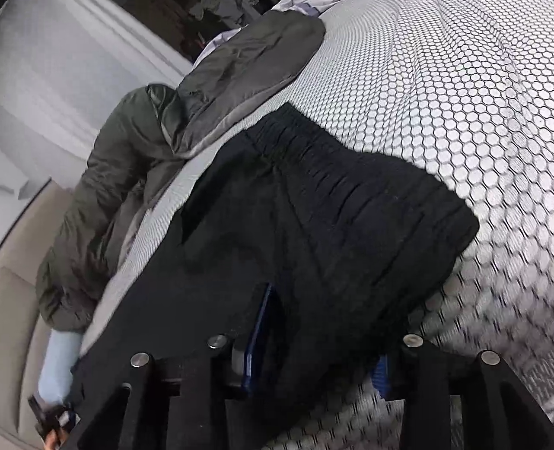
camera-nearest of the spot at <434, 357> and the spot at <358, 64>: spot at <434, 357>
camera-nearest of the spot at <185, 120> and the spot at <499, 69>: spot at <499, 69>
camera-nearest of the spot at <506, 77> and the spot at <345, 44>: spot at <506, 77>
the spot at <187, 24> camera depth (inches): 114.7
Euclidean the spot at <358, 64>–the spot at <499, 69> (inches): 9.1
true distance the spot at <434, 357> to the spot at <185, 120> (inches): 37.3
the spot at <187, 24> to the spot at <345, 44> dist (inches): 148.7
